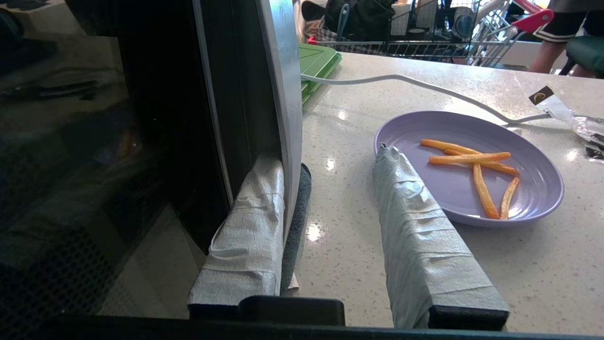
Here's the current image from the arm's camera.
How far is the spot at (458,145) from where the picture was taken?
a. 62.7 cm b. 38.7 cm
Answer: b. 38.7 cm
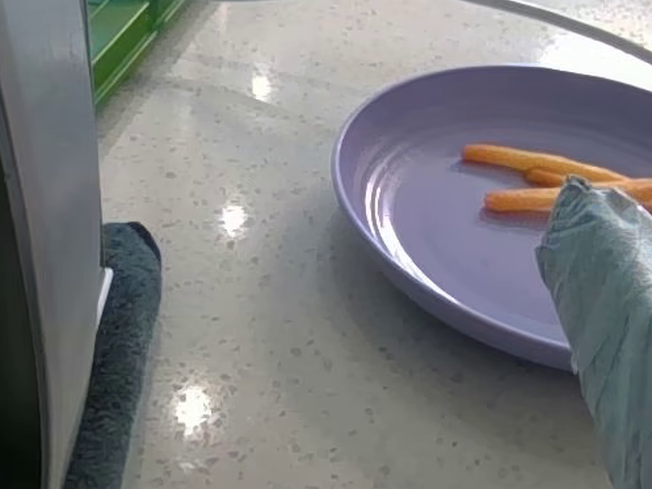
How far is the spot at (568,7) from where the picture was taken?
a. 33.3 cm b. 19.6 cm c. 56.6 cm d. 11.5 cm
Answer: c. 56.6 cm
